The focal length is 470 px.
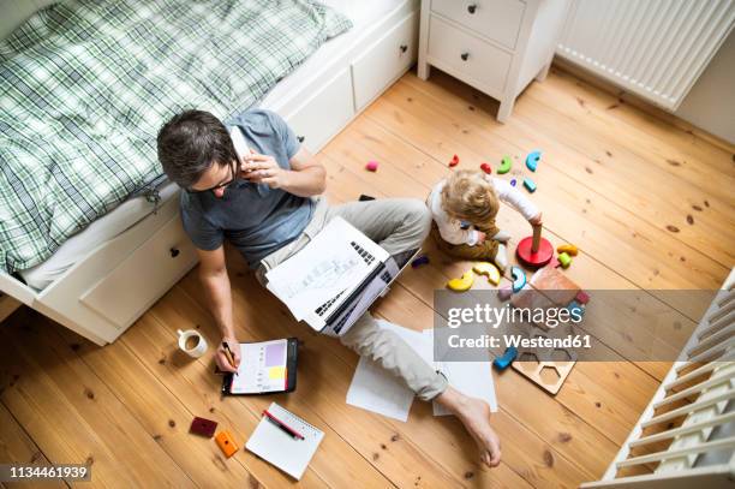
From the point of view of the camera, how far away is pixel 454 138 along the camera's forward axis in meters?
1.92

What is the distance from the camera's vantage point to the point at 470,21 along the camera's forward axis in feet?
5.67

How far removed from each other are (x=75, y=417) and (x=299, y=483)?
745mm

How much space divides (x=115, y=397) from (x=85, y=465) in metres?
0.20

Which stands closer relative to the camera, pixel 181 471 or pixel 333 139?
pixel 181 471

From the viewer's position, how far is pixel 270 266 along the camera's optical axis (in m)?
1.39

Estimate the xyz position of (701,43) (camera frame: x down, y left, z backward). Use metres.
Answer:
(-0.67, -1.12, -1.57)

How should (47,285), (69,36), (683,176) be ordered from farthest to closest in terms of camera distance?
(683,176) > (69,36) > (47,285)

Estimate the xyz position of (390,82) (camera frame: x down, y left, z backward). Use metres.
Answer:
(-0.71, -0.10, -2.07)

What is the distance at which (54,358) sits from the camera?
1.57 m

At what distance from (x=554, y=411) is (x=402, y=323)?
1.71 ft

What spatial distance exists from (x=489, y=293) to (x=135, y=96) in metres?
1.27

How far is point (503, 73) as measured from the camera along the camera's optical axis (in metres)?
1.79

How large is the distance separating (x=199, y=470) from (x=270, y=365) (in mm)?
348

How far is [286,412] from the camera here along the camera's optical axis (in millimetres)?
1424

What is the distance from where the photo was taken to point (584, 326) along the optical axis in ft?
5.00

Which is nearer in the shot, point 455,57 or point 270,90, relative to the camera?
point 270,90

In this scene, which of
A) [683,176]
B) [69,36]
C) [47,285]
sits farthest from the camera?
[683,176]

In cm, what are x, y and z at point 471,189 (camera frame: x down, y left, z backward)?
(-15, -29, -130)

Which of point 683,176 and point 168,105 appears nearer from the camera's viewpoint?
point 168,105

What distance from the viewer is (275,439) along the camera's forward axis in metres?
1.39

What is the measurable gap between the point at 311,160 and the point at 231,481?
3.15ft

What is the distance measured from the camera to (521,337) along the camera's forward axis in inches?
59.5
